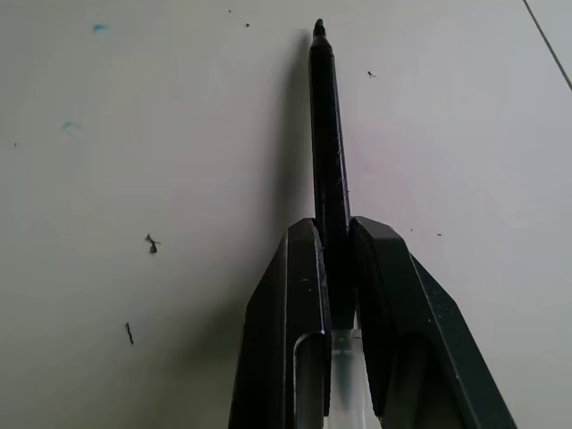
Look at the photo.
Query: At which pixel can you see a marker, and how far away, in cm?
Result: <328, 125>, 10.5 cm
